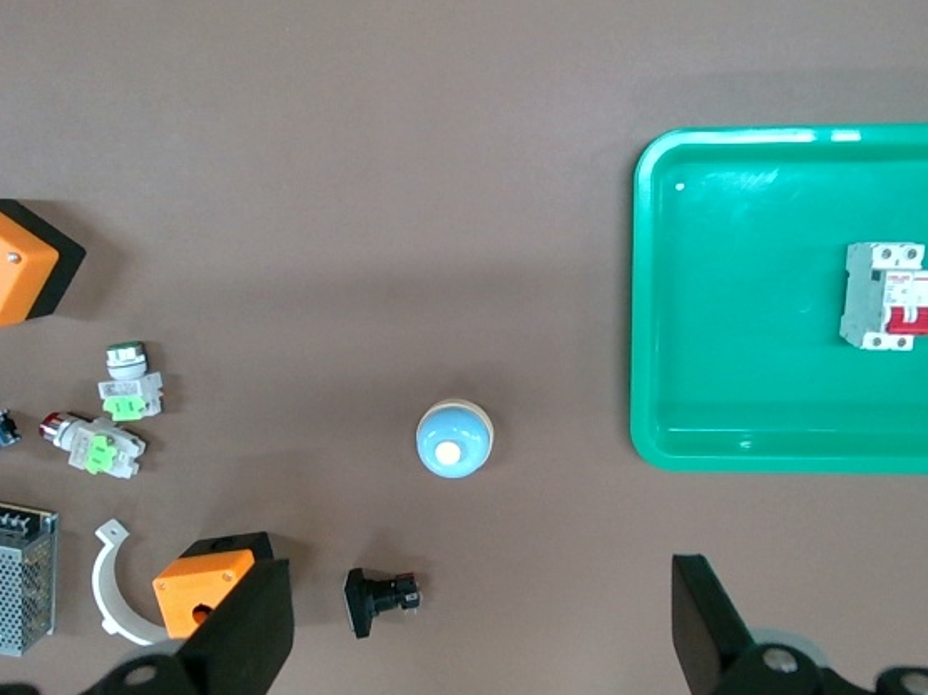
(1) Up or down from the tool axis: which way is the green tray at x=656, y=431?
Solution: Move the gripper down.
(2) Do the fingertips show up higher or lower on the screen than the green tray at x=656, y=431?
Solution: The fingertips are lower in the image.
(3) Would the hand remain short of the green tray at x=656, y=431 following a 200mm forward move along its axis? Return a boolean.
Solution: True
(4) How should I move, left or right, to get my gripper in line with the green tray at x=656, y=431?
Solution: For the green tray at x=656, y=431, it's right.
